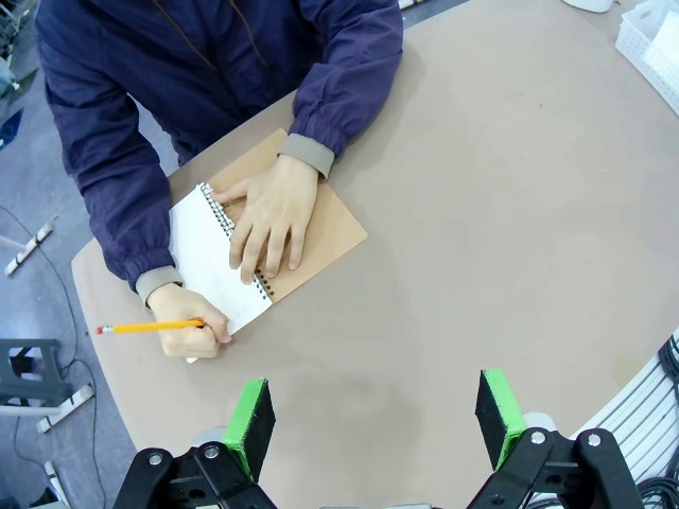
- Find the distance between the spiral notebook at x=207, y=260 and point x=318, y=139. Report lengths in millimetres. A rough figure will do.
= 213
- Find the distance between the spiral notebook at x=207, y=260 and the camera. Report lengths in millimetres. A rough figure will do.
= 489
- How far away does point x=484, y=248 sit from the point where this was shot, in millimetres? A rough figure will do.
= 433
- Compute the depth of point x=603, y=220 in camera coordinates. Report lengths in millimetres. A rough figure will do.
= 412
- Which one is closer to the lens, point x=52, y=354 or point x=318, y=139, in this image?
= point x=318, y=139
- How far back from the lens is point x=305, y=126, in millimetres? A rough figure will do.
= 449
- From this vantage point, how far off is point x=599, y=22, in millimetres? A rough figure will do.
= 484
